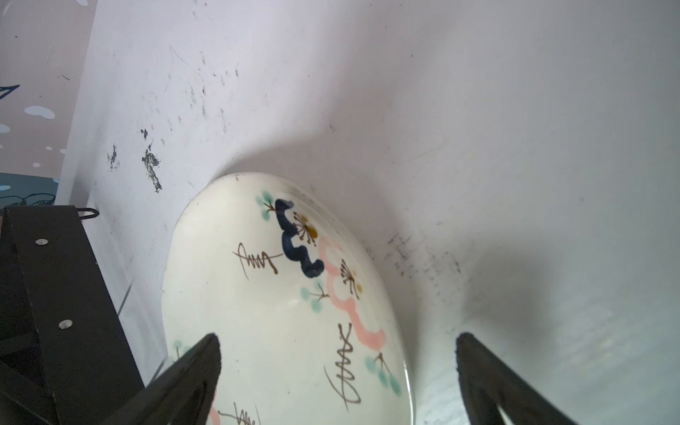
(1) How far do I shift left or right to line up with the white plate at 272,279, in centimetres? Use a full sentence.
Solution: Compared with the fingertips, the white plate at 272,279 sits off to the side by 4.0 centimetres left.
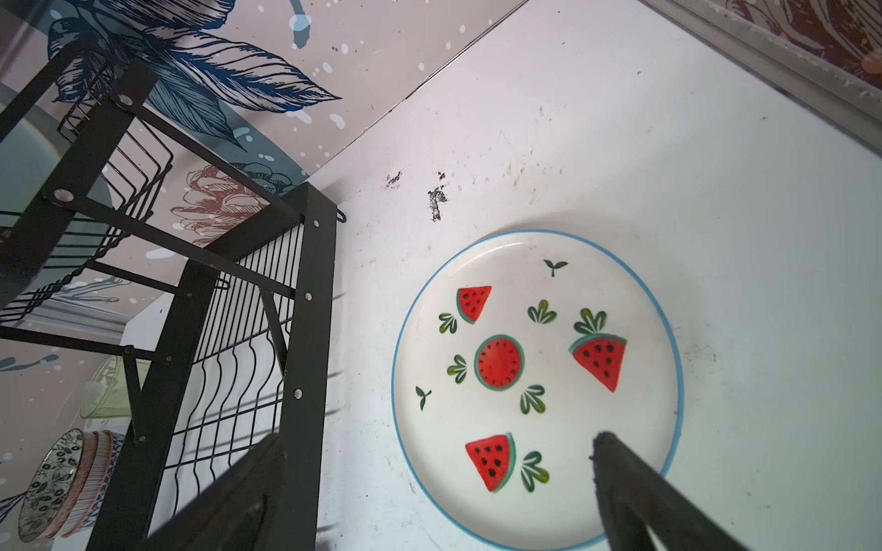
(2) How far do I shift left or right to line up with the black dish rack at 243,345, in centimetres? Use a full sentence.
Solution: Compared with the fingertips, the black dish rack at 243,345 sits off to the side by 26.5 centimetres left.
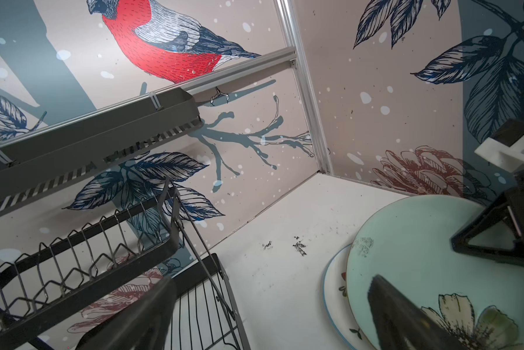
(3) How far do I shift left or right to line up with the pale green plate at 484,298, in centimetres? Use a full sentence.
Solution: Compared with the fingertips, the pale green plate at 484,298 sits off to the side by 22.2 centimetres right.
